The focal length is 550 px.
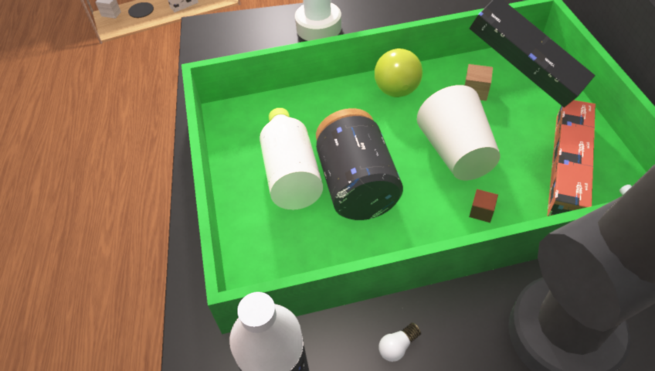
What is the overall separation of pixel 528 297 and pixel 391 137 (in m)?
0.306

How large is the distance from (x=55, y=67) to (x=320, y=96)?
144.4 cm

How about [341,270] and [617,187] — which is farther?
[617,187]

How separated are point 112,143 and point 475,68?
122.9 cm

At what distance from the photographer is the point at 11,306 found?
1.361 metres

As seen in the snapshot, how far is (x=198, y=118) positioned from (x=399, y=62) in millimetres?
300

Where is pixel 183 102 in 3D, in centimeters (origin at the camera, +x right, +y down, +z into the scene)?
(-22.9, -13.2, 87.6)

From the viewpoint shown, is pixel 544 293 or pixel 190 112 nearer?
pixel 544 293

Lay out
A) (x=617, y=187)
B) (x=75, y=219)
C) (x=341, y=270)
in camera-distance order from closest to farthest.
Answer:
1. (x=341, y=270)
2. (x=617, y=187)
3. (x=75, y=219)

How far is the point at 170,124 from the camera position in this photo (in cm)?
172.6

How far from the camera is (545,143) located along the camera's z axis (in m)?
0.784

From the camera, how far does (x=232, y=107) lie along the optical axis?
859 mm

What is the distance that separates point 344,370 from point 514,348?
0.188 m

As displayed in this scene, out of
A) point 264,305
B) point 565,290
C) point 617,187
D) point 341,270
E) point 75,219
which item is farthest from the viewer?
point 75,219

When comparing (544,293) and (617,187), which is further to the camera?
(617,187)

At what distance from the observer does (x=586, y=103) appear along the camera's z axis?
2.542 feet

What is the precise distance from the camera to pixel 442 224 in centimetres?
70.8

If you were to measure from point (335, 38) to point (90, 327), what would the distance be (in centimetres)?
93.8

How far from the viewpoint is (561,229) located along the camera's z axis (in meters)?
0.470

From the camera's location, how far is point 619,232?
420 millimetres

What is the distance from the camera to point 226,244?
0.704 metres

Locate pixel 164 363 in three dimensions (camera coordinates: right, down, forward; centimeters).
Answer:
(-18.2, 19.9, 61.5)

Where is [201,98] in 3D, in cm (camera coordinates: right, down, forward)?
(-19.6, -13.6, 86.0)
